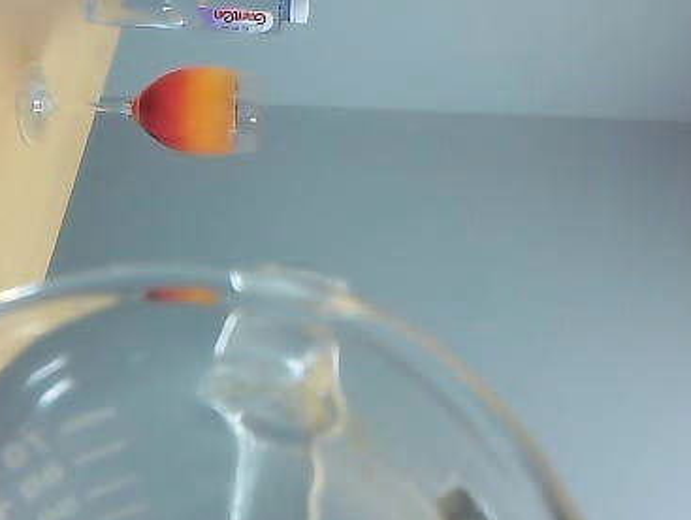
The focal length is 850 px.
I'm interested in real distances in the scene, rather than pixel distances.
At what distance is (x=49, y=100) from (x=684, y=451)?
5.102 feet

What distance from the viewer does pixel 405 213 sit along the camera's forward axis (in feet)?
7.618

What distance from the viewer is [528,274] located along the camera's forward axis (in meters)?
2.192

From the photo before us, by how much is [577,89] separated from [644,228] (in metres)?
0.475

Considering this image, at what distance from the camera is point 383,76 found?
2487 mm

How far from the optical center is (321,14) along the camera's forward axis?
231.2cm

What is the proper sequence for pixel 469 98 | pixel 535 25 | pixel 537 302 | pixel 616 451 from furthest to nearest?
pixel 469 98 > pixel 535 25 > pixel 537 302 > pixel 616 451

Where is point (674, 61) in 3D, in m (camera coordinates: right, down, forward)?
(0.916, -0.555, 2.415)

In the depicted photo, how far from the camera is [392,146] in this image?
8.222ft

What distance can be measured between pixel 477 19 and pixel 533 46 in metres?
0.188

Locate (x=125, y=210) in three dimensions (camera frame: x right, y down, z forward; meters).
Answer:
(-0.600, -0.135, 2.298)

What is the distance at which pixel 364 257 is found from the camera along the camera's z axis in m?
2.212

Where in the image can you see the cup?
[192,496]

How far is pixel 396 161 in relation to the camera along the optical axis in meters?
2.462

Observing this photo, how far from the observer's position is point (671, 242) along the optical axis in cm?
226.9

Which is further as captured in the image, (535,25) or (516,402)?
(535,25)

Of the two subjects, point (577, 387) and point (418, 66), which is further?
point (418, 66)

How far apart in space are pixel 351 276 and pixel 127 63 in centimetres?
96.4
